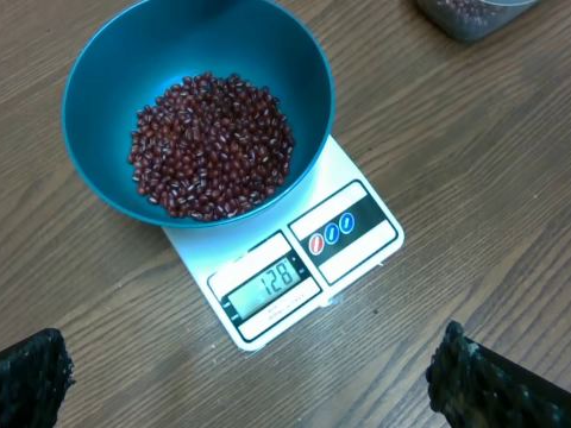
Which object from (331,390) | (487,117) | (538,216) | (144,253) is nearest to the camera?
(331,390)

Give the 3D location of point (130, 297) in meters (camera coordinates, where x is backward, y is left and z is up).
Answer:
(-0.296, 0.123, -0.066)

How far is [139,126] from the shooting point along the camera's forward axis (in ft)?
0.95

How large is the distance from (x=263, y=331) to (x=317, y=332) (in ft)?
0.14

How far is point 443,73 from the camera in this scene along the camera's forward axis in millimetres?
367

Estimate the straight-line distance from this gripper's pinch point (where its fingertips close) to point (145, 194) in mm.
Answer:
205

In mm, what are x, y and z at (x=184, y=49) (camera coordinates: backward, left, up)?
(-292, 78, 127)

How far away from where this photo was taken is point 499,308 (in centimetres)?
30.6

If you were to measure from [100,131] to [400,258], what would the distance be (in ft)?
0.80

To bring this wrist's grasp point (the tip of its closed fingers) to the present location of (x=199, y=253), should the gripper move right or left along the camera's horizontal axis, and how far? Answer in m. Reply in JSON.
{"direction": "left", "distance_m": 0.058}

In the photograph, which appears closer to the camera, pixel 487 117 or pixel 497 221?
pixel 497 221

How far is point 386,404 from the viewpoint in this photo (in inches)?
11.11

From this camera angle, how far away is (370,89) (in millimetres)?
359

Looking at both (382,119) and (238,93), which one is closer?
(238,93)

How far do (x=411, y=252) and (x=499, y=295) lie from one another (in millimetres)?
73

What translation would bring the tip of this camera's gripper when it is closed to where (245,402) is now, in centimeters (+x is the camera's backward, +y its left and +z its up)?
(-18.3, 2.1, -10.3)

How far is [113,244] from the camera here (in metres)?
0.31

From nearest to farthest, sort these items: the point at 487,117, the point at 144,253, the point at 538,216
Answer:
the point at 144,253 < the point at 538,216 < the point at 487,117

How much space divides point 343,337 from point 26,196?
289 millimetres

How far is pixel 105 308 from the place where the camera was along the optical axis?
0.29 metres

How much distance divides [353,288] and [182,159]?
6.40 inches

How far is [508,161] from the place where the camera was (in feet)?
1.12

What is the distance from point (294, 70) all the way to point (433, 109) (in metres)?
0.15

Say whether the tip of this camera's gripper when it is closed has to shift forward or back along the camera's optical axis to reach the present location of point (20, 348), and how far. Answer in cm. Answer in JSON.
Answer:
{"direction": "back", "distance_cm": 2.0}

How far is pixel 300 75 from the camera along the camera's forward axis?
0.28 m

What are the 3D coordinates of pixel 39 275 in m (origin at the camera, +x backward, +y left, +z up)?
(-0.298, 0.200, -0.050)
